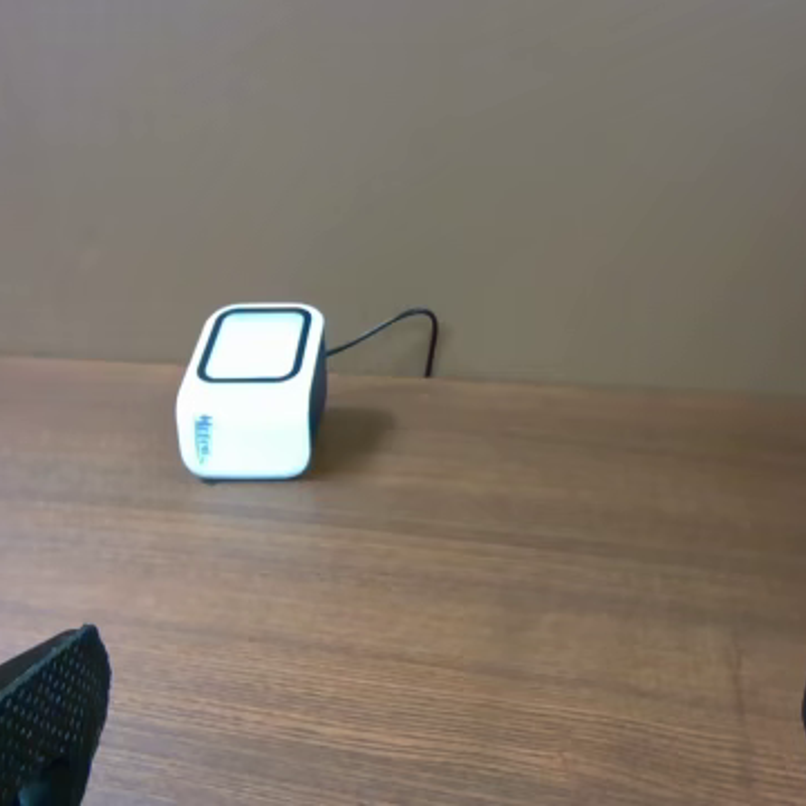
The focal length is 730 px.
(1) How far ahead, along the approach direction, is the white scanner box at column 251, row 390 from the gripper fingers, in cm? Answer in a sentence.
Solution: In the pointing direction, the distance still to close between the jaws and the white scanner box is 36.7cm.
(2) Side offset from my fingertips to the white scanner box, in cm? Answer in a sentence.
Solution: The sideways correction needed to align the end effector with the white scanner box is 13.8cm left.
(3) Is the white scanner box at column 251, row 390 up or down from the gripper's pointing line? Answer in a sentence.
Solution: In the tool frame, the vertical direction toward the white scanner box at column 251, row 390 is down.
